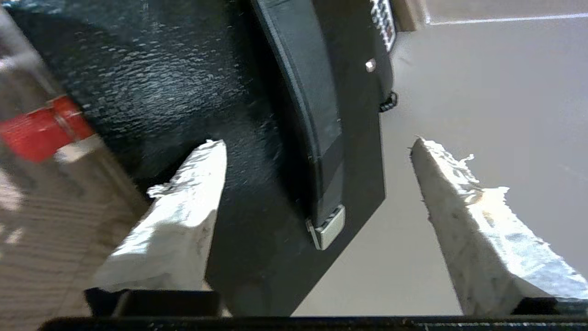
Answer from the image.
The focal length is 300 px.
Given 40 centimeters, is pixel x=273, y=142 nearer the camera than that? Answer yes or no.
Yes.
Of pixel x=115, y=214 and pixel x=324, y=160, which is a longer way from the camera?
Pixel x=115, y=214.
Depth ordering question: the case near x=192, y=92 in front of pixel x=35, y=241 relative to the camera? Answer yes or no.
Yes.
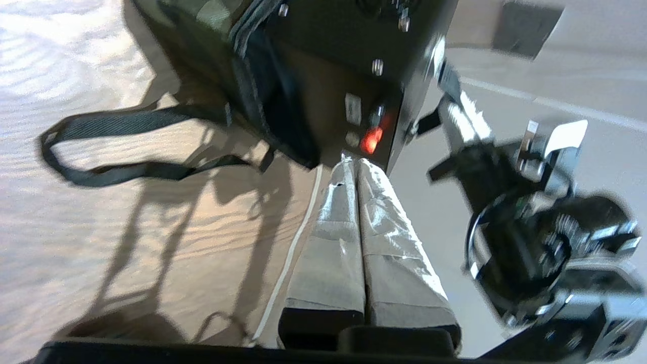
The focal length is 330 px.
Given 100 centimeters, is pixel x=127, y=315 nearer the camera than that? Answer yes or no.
Yes.
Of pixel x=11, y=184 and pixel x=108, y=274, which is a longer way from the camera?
Pixel x=108, y=274.
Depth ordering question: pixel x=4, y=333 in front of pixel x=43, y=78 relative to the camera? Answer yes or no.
No.
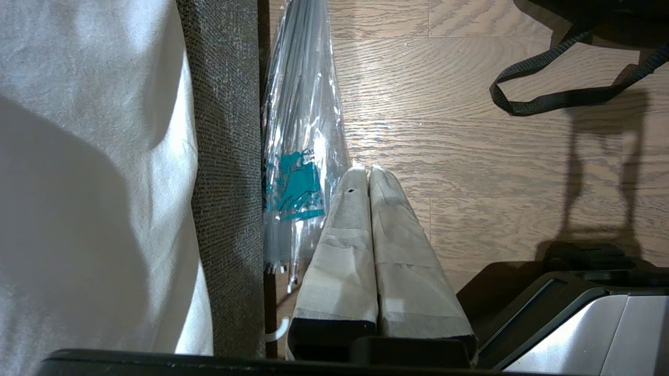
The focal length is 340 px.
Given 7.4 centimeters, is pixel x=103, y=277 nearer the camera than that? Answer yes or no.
No.
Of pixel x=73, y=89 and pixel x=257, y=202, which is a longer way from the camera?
Pixel x=257, y=202.
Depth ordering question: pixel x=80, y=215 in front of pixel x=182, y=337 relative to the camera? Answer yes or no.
Yes.
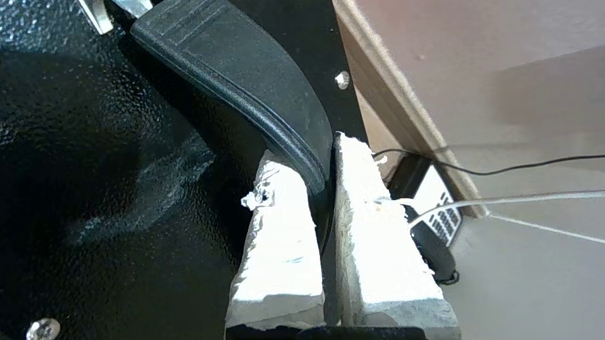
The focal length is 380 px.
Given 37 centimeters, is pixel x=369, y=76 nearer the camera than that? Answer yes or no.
No.
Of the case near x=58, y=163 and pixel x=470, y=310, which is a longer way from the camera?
Pixel x=470, y=310.
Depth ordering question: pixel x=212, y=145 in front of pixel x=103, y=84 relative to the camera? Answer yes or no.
No.
